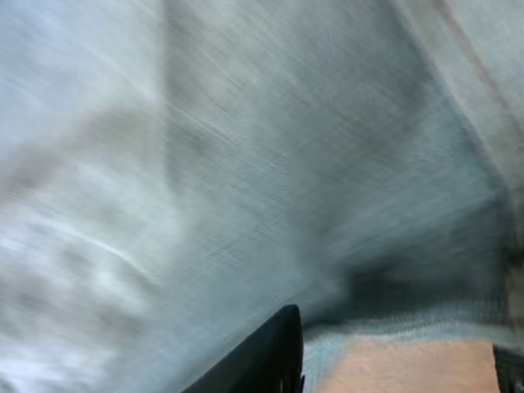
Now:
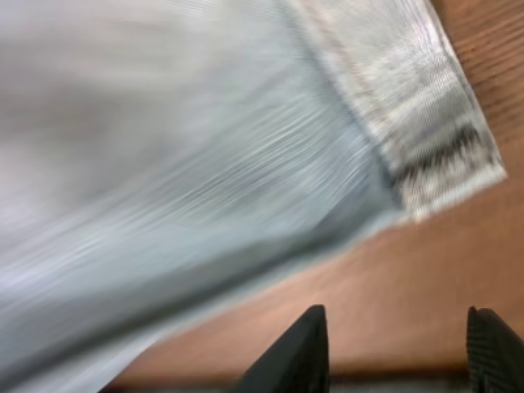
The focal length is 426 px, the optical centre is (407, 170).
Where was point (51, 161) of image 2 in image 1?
[333, 365]
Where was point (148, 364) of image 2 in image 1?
out of view
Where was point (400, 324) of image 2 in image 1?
out of view
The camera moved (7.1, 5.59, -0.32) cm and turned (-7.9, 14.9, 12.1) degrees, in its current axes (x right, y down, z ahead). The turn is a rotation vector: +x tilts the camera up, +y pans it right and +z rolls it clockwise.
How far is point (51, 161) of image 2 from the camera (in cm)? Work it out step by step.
Match in image 1: (333, 365)
Lens distortion: too large to triangulate
Estimated depth ≈ 14.1 cm
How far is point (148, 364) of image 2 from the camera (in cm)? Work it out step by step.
Match in image 1: out of view, so can't triangulate
Estimated depth ≈ 20.0 cm
